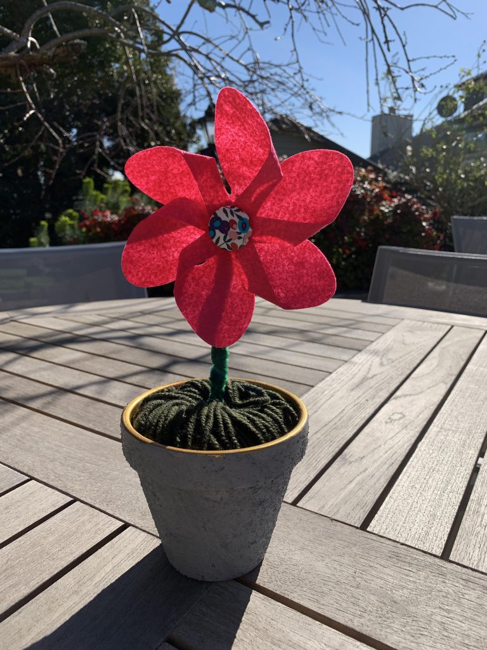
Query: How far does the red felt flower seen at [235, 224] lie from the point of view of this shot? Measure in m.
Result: Roughly 0.384 meters
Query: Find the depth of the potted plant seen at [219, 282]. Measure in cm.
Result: Roughly 39.8 centimeters
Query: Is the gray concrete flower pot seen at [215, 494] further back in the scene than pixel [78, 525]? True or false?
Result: False
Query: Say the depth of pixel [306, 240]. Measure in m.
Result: Roughly 0.383 meters
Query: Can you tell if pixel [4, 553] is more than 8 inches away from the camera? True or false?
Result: True
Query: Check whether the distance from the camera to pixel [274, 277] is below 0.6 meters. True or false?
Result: True
